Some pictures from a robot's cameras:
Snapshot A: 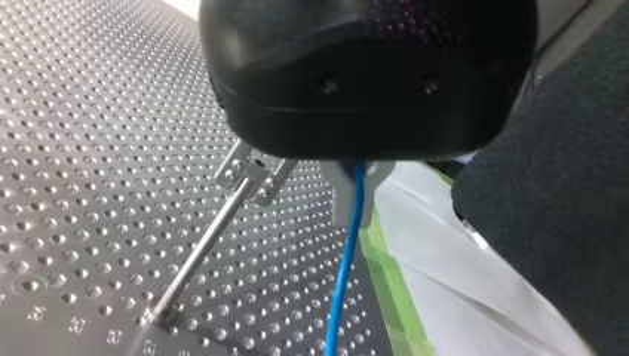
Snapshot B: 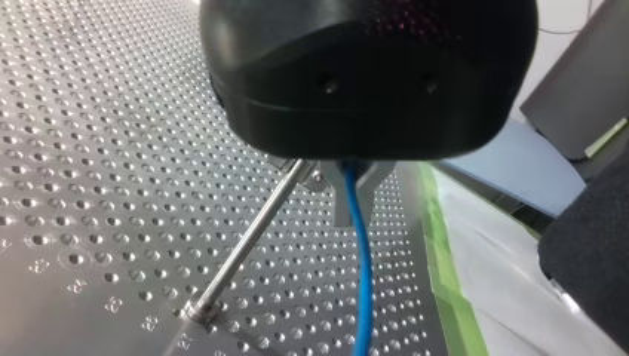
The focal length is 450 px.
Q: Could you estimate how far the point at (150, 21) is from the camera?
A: 0.588 m
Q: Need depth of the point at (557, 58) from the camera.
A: 1.399 m
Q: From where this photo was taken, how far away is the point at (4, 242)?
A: 0.220 m
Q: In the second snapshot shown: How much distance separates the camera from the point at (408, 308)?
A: 0.385 m
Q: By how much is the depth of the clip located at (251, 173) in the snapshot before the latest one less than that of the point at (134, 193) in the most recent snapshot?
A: 0.075 m
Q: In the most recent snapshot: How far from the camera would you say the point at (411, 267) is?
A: 0.448 m
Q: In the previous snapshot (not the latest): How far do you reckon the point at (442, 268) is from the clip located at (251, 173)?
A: 0.418 m
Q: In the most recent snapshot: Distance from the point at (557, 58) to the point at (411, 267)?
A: 1.247 m
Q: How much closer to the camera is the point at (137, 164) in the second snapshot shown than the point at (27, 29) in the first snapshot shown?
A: 0.111 m
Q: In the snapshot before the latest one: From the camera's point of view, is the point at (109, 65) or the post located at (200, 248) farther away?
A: the point at (109, 65)
